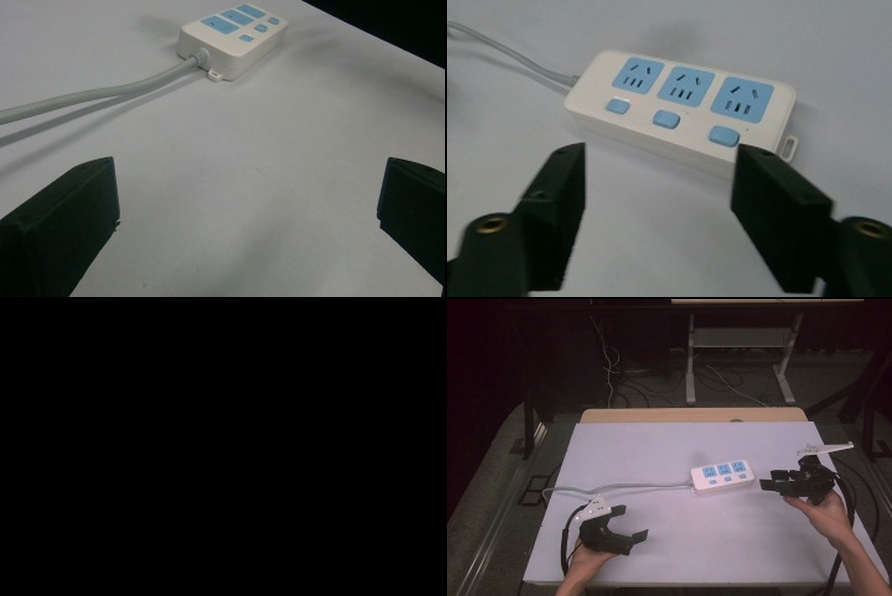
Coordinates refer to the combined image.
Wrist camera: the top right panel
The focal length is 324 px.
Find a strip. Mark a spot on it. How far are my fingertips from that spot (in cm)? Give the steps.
Where the fingertips would meet: pixel (653, 161), depth ≈ 11.2 cm
Strip: pixel (680, 110), depth ≈ 22.9 cm
Forward = object depth − fingertip depth = 22.9 − 11.2 = 11.7 cm
Right of the fingertips ≈ 2.9 cm
Down from the fingertips ≈ -2.9 cm
Straight-line distance = √(forward² + right² + down²) = √(11.7² + 2.9² + (-2.9)²) = 12.4 cm
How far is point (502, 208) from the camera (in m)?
0.263
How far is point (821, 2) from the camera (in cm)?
28.6
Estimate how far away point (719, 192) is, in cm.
21.8
